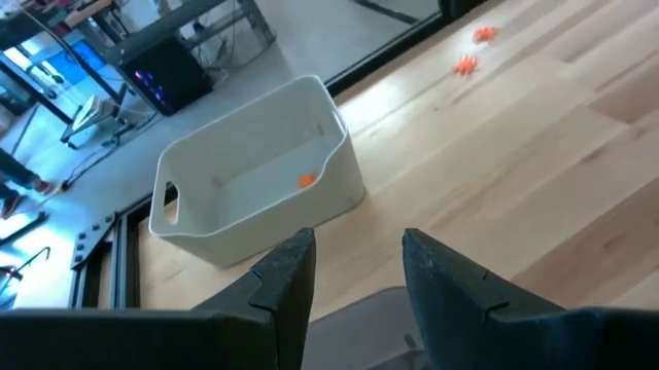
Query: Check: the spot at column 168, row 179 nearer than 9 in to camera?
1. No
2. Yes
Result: 1
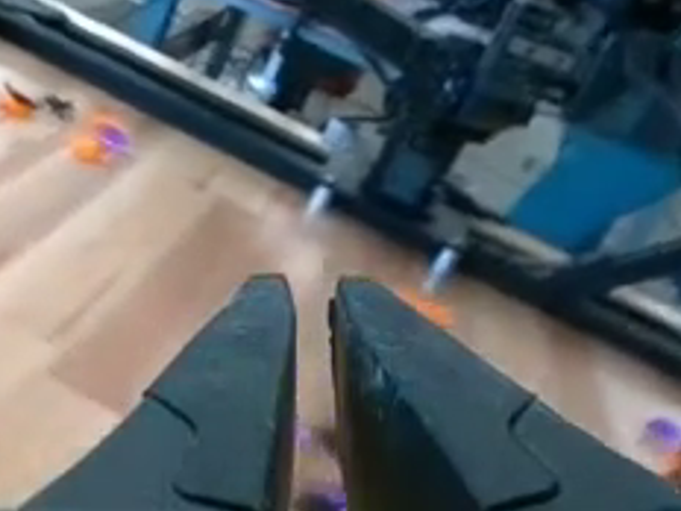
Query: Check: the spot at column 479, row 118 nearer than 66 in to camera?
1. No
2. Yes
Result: 2
